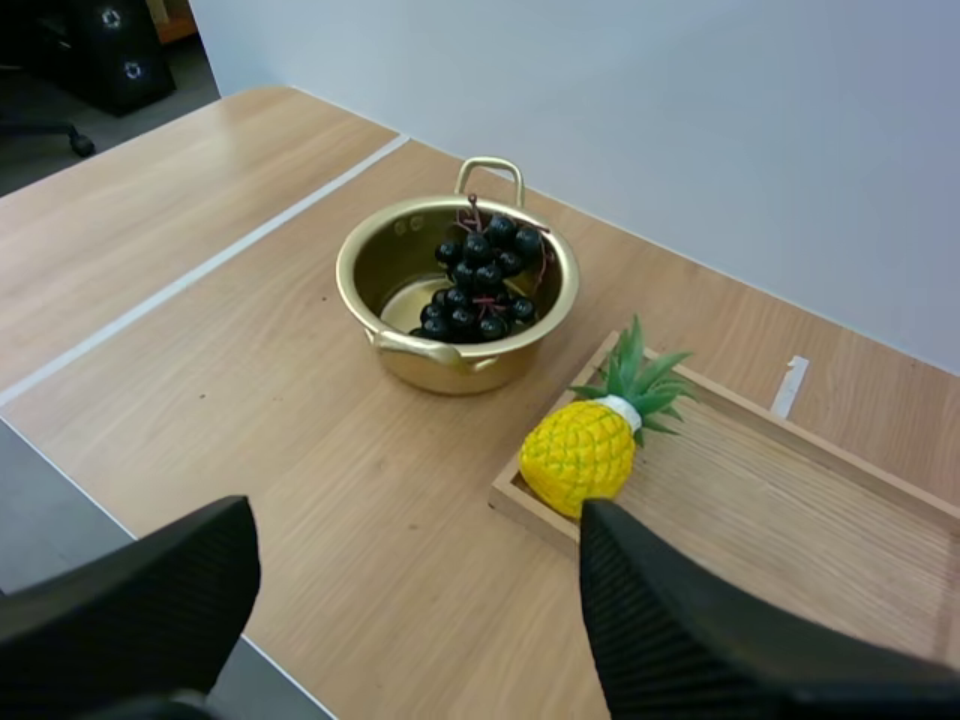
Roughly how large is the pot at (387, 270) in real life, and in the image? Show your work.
True size ≈ 16.0 cm
Edges: (411, 199), (519, 376)
Apparent size = sqrt((519 - 411)^2 + (376 - 199)^2) = 207 px
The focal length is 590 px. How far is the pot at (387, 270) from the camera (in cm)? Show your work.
Depth = focal length * true size / apparent size = 590 * 16.0 / 207 = 45.6 cm
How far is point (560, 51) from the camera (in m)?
0.476
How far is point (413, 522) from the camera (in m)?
0.354
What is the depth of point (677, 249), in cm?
53.1
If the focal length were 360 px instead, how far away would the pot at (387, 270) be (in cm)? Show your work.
Depth = focal length * true size / apparent size = 360 * 16.0 / 207 = 27.8 cm
